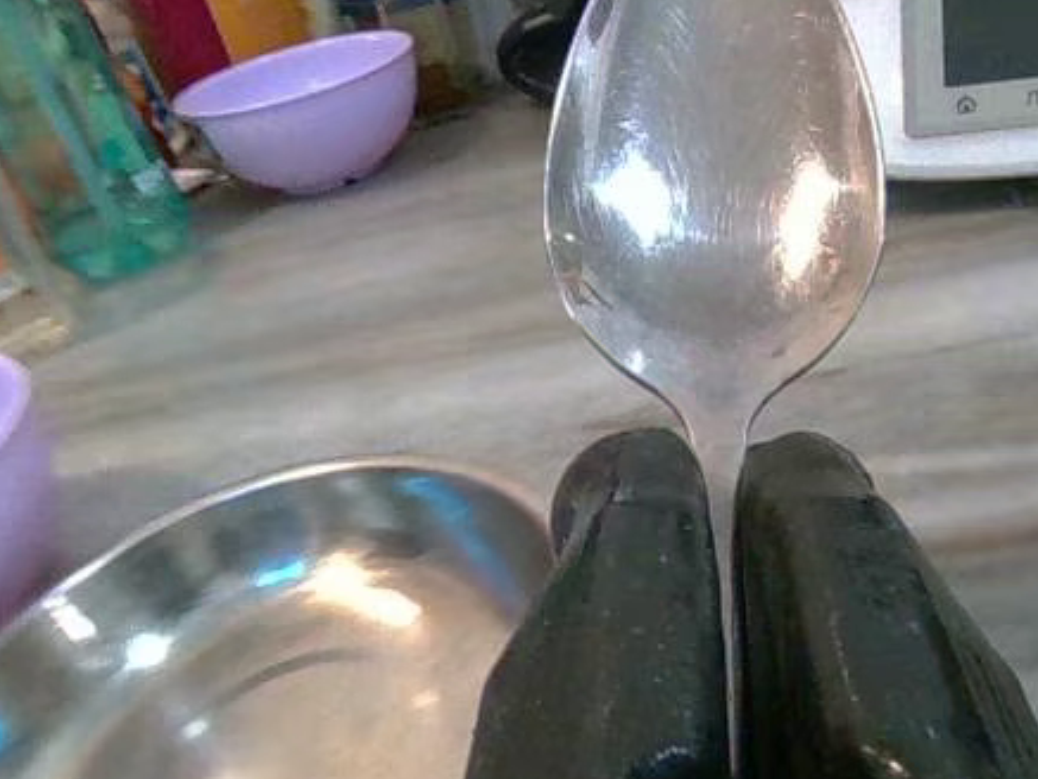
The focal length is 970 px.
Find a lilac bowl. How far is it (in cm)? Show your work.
Location: (300, 119)
Edge pixels: (218, 148), (414, 82)
Apparent size = √((414 - 218)² + (148 - 82)²) = 207 px
Real size ≈ 11.1 cm
Distance = focal length · real size / apparent size = 970 · 11.1 / 207 = 52.0 cm
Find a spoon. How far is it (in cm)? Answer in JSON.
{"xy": [711, 155], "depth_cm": 11.6}
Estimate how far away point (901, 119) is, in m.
0.370
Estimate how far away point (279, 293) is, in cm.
45.3
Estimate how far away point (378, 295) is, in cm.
42.7
